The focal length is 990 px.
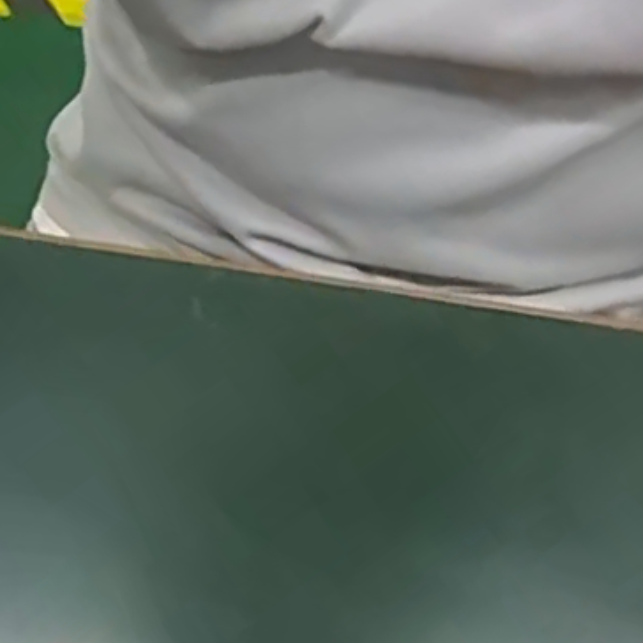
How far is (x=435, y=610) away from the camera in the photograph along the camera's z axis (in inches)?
19.09

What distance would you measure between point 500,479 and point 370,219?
0.198m

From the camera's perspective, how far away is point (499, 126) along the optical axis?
0.338 m

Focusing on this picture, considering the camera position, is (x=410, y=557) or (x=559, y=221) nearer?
(x=559, y=221)

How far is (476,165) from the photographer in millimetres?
347

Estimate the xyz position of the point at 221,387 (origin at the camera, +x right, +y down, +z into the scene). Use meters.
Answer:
(-0.057, 0.037, 0.568)

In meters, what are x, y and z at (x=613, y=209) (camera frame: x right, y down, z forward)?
(0.105, -0.041, 0.360)

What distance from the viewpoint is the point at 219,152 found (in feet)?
1.249

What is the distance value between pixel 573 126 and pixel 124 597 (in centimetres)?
33.5

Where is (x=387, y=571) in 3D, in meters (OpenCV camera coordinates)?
(0.033, 0.124, 0.504)

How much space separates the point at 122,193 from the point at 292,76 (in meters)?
0.126

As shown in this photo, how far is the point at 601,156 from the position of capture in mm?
344

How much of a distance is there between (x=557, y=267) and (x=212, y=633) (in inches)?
10.38

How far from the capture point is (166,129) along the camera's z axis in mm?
394

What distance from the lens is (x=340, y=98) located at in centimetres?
34.2

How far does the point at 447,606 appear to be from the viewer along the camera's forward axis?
48.3 cm

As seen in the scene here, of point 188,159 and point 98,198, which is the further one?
point 98,198

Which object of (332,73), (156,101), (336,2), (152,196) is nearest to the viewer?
(336,2)

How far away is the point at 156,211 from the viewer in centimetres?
43.1

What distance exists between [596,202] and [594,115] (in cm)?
3.7

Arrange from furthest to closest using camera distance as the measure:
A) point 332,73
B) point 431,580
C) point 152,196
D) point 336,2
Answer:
point 431,580, point 152,196, point 332,73, point 336,2

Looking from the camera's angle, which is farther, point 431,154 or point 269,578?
point 269,578
